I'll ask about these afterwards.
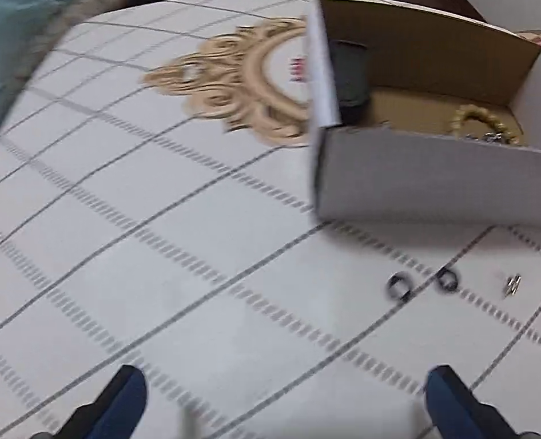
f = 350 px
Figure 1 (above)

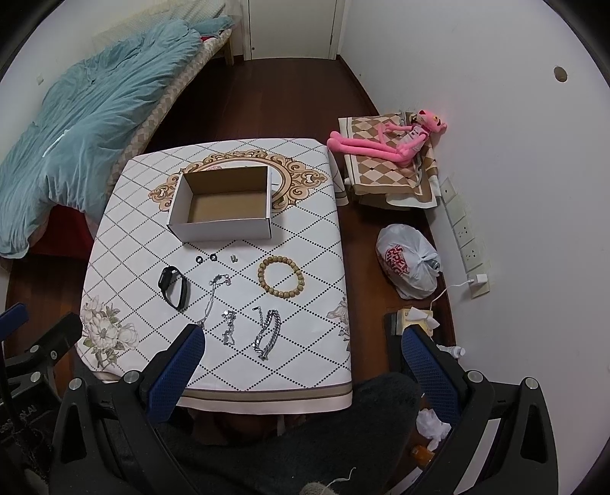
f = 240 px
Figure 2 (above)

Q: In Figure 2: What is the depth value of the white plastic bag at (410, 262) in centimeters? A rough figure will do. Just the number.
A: 72
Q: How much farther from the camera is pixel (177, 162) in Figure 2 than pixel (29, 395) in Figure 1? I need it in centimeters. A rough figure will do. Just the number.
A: 36
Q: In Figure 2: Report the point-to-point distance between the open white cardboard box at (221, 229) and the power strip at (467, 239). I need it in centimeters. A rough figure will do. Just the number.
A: 75
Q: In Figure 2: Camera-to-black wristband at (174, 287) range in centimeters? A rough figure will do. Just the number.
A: 38
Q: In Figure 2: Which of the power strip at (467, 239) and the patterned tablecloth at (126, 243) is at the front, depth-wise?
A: patterned tablecloth
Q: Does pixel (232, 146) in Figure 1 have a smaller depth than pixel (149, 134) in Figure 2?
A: yes
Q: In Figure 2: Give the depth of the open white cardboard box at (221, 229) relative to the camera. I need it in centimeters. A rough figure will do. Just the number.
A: 38
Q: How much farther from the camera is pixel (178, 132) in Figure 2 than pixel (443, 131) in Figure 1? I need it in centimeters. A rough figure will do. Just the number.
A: 97
